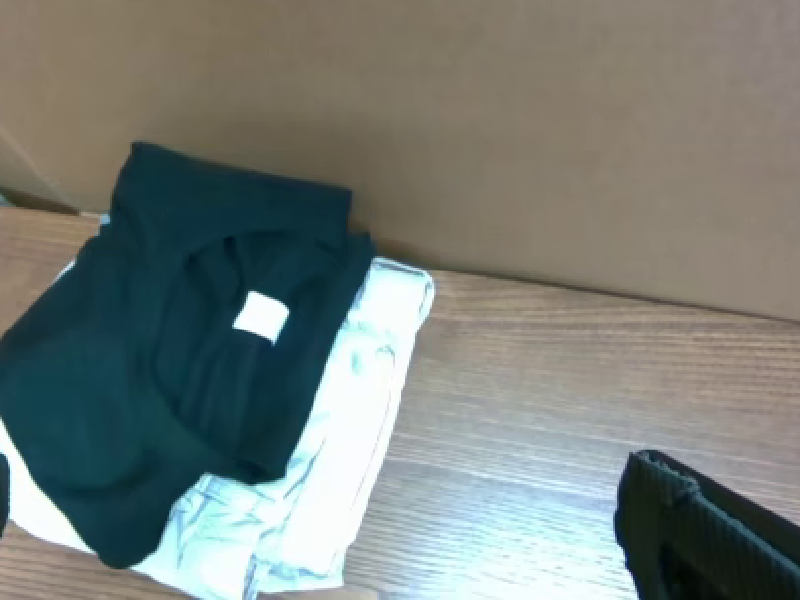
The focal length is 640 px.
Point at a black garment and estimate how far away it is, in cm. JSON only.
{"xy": [146, 396], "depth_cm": 37.4}
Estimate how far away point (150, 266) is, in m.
0.413
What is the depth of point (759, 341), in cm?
50.4
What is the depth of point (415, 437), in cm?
48.5
